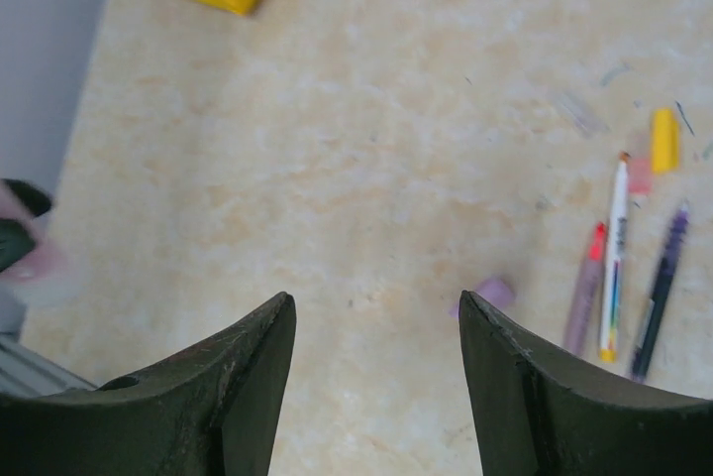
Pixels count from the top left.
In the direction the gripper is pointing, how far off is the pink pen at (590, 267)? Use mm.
84 mm or so.
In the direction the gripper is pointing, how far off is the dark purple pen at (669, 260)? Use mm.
76 mm or so.
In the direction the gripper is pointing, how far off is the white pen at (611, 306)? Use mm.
59 mm or so.
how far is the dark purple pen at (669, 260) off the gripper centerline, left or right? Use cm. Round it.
About 17 cm to the right.
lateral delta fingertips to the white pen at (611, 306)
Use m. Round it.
About 0.14 m to the right.
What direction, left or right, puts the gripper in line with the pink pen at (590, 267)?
That's right.
